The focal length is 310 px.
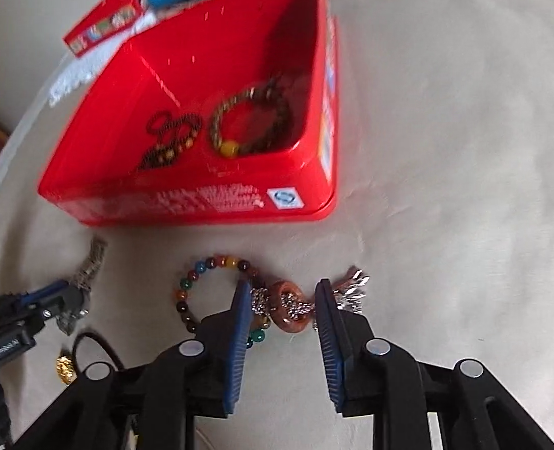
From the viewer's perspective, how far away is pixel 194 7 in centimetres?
26.9

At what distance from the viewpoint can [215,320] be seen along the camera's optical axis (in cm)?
9.4

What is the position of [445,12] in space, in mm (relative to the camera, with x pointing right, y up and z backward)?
(171, 213, -229)

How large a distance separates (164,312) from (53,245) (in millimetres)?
197

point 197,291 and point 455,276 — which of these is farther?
point 197,291

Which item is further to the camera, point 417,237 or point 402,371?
point 417,237

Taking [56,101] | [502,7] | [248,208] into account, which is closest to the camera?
[248,208]

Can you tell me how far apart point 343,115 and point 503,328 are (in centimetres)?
17.7

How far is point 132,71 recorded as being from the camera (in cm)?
32.3

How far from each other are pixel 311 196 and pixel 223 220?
6.7 cm

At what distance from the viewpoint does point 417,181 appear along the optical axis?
0.176 meters

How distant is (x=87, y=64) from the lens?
1.509 feet

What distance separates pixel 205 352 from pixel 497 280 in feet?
0.490

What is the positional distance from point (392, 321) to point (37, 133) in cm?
67.9

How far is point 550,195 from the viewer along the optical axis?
0.138 meters

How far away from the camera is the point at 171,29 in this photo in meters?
0.295

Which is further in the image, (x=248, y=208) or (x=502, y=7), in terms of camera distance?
(x=502, y=7)

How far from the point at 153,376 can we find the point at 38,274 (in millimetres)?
321

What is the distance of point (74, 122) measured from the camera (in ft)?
0.834

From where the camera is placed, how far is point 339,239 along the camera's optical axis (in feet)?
0.589

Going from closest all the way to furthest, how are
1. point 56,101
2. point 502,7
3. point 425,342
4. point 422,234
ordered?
point 425,342
point 422,234
point 502,7
point 56,101

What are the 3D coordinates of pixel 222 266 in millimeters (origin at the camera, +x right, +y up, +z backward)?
(-35, -27, -198)

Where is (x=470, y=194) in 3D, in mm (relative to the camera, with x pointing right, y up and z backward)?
(115, 17, -160)
